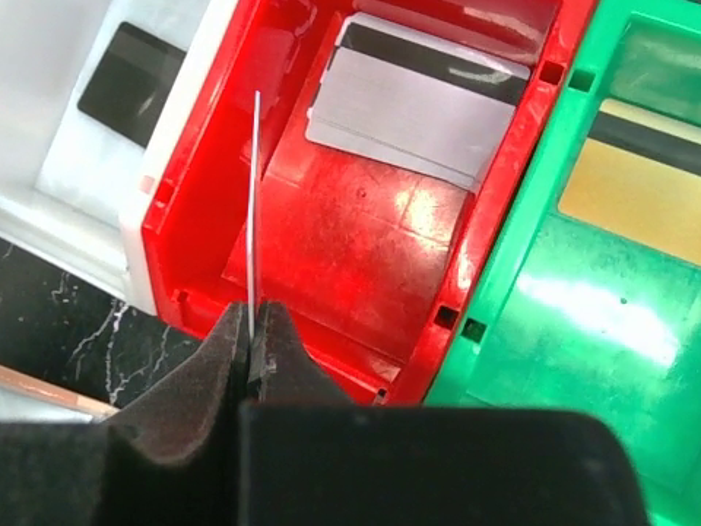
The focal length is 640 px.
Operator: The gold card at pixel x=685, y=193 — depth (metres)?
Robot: approx. 0.275 metres
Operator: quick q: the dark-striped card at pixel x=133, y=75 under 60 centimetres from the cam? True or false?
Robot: true
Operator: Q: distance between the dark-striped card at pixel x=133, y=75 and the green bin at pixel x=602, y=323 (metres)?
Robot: approx. 0.254 metres
